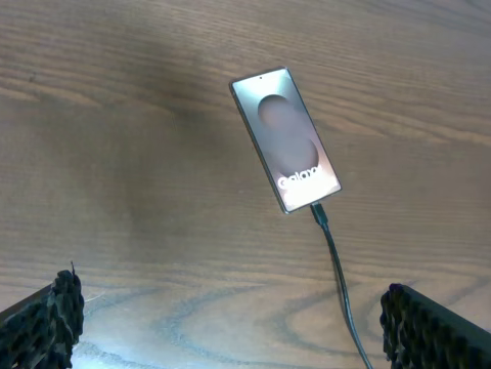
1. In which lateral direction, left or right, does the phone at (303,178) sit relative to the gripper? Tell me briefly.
right
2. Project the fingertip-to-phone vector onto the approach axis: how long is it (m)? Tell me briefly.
0.270 metres forward.
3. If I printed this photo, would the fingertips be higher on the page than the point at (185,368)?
Yes.
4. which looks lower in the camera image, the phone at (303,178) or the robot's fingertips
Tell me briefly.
The robot's fingertips are lower in the camera image.
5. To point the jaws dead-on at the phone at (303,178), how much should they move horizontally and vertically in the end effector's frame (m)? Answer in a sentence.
Move 0.072 metres right and 0.087 metres down.
